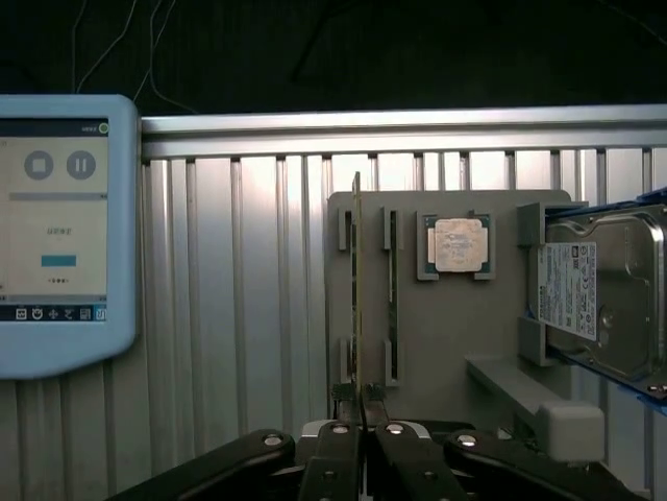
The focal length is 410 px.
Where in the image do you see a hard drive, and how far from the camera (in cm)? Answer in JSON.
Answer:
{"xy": [610, 299], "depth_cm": 23.9}

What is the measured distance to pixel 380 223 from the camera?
0.35 m

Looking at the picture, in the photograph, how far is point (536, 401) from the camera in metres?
0.25

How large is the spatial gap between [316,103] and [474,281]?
94.9 cm

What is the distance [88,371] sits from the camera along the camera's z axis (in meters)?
0.36

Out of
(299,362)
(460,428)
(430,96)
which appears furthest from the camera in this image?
(430,96)

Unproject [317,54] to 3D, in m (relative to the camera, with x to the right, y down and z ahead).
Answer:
(-0.043, -0.574, 1.169)

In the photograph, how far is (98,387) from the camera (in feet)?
1.18

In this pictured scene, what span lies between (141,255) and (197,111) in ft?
3.14

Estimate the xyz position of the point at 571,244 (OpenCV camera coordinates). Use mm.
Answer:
(163, -7, 278)

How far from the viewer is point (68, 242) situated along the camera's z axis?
0.33m

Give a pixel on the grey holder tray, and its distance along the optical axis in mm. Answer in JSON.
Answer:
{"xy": [459, 335], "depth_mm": 349}

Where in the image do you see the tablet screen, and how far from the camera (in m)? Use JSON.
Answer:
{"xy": [51, 209], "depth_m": 0.329}

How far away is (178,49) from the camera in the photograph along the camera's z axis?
3.934ft

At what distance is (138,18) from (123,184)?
1.18 m

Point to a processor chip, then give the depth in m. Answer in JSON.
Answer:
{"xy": [460, 245], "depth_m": 0.335}

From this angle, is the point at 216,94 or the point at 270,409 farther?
the point at 216,94

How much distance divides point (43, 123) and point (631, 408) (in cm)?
55.3

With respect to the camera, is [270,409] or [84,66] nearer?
[270,409]

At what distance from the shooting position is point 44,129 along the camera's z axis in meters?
0.33

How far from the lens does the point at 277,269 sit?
35.8 centimetres
